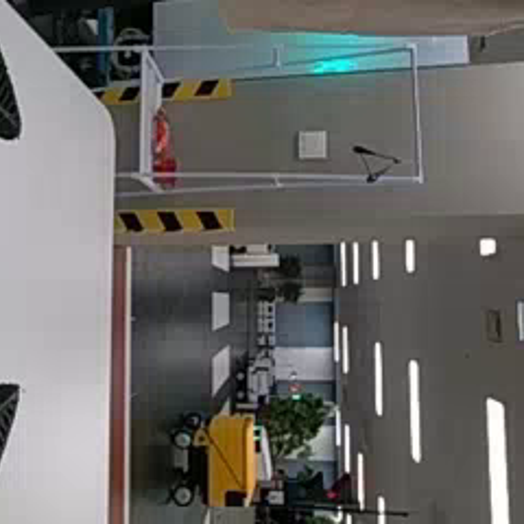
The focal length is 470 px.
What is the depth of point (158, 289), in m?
4.10
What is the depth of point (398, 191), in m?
2.06
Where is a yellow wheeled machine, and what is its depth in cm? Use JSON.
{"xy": [217, 442], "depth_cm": 430.6}
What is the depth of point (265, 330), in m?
11.83
